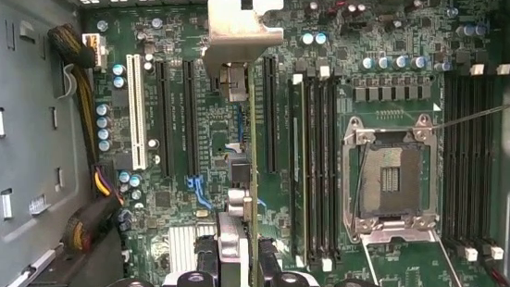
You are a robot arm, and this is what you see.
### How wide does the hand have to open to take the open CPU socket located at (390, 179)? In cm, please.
Roughly 7.6 cm.

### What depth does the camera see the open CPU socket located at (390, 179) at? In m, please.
That's 0.289 m.

